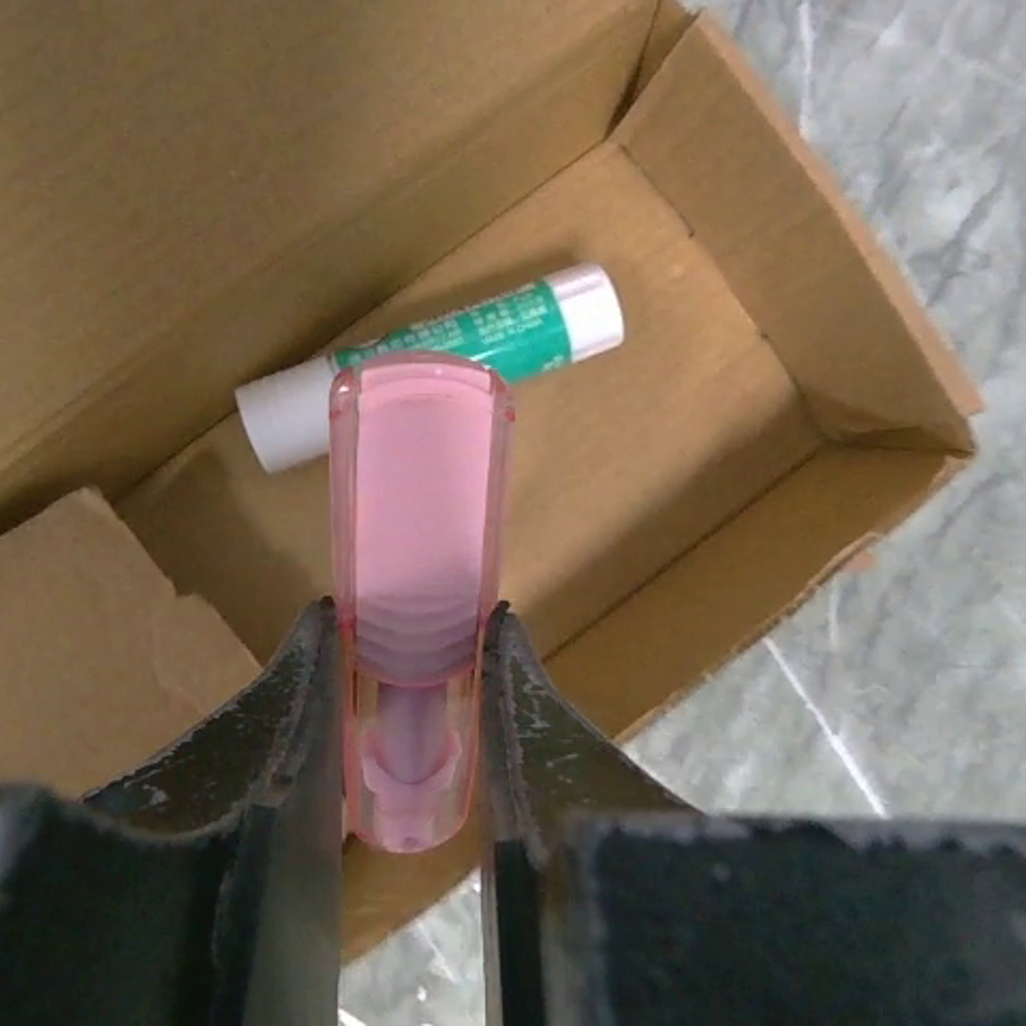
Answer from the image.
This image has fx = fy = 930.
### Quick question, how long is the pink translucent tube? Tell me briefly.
My estimate is 77 mm.

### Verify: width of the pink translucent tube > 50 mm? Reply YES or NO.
NO

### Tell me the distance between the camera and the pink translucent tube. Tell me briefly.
Depth: 129 mm.

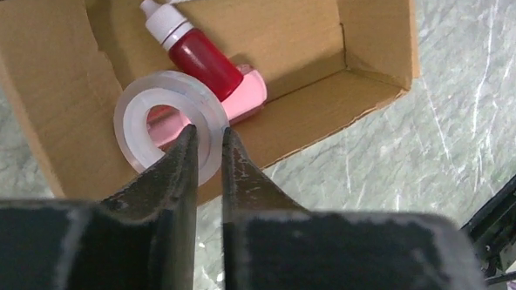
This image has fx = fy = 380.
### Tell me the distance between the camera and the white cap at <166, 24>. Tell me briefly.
Depth: 171 mm.

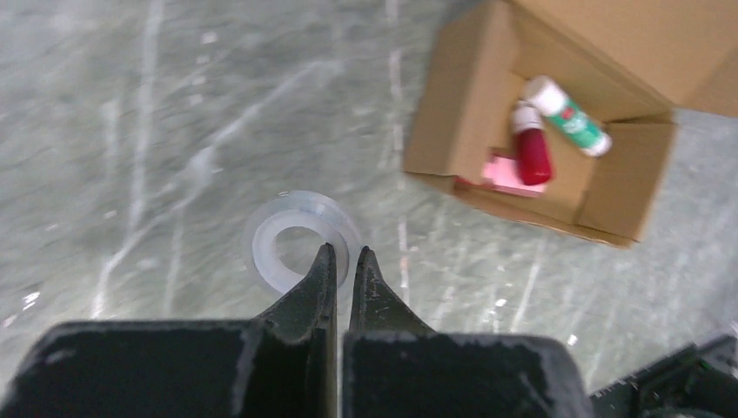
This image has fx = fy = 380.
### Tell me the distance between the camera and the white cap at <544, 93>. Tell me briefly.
Depth: 248 mm.

